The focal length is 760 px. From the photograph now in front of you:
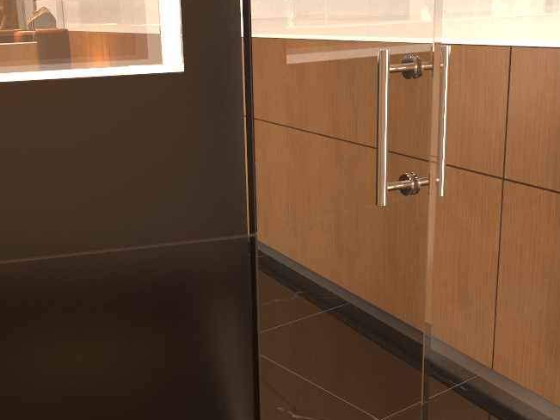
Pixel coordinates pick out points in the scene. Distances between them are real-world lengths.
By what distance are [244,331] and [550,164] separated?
51.3 inches

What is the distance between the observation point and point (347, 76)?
178 cm

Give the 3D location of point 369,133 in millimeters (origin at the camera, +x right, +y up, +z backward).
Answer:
(200, 171, -1735)

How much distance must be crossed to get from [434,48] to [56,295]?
4.46 ft

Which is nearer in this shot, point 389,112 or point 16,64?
point 389,112

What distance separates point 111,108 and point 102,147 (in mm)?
118

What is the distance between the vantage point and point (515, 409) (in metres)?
3.19

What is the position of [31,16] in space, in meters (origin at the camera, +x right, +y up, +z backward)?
(-0.68, 0.53, -2.06)

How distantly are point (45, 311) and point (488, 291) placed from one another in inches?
73.7

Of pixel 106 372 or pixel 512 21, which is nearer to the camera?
pixel 106 372

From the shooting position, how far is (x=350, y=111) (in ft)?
5.87

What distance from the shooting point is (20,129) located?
2.12 m

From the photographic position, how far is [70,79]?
7.00 feet

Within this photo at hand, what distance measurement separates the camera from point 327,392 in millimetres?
2077

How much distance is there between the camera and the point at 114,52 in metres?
2.15

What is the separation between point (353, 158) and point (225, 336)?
36.2 inches

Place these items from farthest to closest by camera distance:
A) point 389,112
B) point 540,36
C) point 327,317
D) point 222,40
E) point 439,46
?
point 540,36 > point 222,40 > point 327,317 > point 389,112 > point 439,46

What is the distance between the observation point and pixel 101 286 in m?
2.30

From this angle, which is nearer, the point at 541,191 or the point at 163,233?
the point at 163,233

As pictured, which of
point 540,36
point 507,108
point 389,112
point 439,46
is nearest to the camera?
point 439,46

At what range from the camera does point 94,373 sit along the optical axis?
2.36 meters

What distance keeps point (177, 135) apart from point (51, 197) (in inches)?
16.3

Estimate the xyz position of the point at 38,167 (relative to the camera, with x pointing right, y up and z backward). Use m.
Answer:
(-0.70, 0.12, -2.16)
